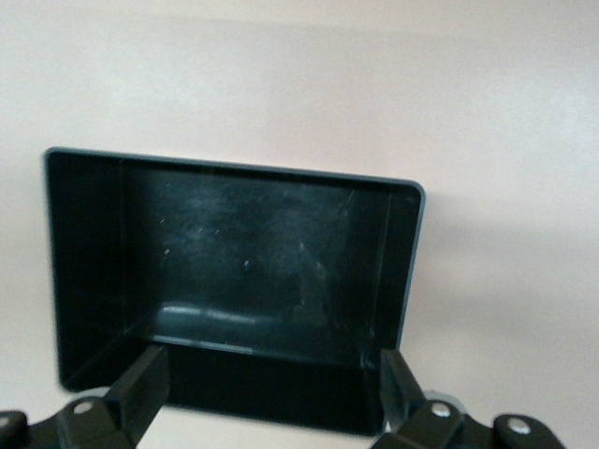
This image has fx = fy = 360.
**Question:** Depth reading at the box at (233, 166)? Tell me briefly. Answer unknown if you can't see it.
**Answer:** Close to 33.6 cm.

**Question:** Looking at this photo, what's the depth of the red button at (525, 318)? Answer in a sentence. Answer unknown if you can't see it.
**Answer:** unknown

